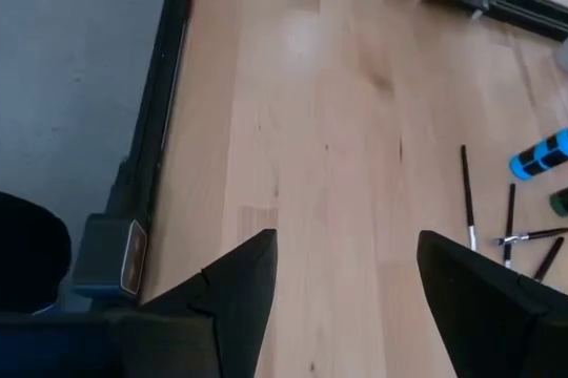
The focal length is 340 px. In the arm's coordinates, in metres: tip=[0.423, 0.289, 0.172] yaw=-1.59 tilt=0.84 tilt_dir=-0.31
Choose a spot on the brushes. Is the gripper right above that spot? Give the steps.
Brushes: pixel (510, 214)
Spot straight below the gripper: (262, 303)
Error right in the image ≈ 0.282 m
Error up in the image ≈ 0.108 m
Image right, in the arm's axes = (cos(yaw), sin(yaw)) = (cos(-1.59), sin(-1.59)) = (-0.019, -1.000)
Image up, in the arm's axes = (-sin(yaw), cos(yaw)) = (1.000, -0.019)
Move = error right · image right + error up · image up = 0.282 · (-0.019, -1.000) + 0.108 · (1.000, -0.019) = (0.103, -0.284) m
Target = tip + move = (0.423, 0.289) + (0.103, -0.284) = (0.526, 0.005) m
Distance to move = √(0.103² + (-0.284)²) = 0.302 m
Lined up (within 0.02 m)? 0.302 ≥ 0.02, so no
